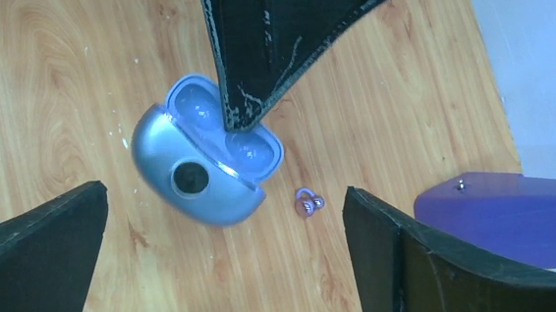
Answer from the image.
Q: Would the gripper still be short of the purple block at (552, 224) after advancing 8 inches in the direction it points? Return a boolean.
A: False
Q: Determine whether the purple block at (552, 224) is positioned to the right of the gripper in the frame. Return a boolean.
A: True
